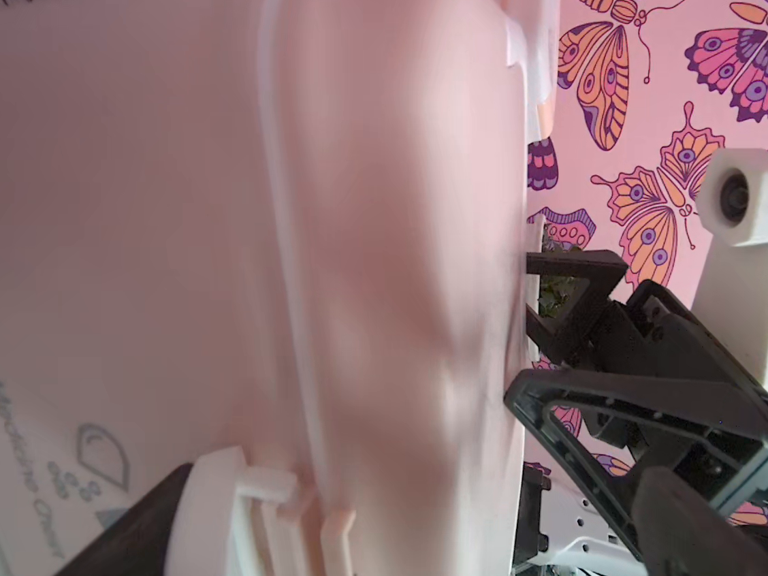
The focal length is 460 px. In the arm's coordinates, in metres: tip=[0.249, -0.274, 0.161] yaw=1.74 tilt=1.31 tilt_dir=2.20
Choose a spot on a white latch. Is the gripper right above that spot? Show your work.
White latch: at (235, 540)
Spot straight below the gripper: (71, 430)
Gap right in the image ≈ -0.026 m (measured in the arm's xy plane; from this camera angle, the point appears right of the landing spot)
Gap up in the image ≈ 0.001 m
Image right, in the arm's axes = (cos(yaw), sin(yaw)) = (cos(1.74), sin(1.74)) = (-0.168, 0.986)
Image up, in the arm's axes = (-sin(yaw), cos(yaw)) = (-0.986, -0.168)
Move = gap right × image right + gap up × image up = -0.026 × (-0.168, 0.986) + 0.001 × (-0.986, -0.168) = (0.003, -0.026) m
Goal = tip + move = (0.249, -0.274) + (0.003, -0.026) = (0.252, -0.300) m
Distance to move = √(0.003² + (-0.026)²) = 0.026 m
Lined up (within 0.02 m)? 0.026 ≥ 0.02, so no
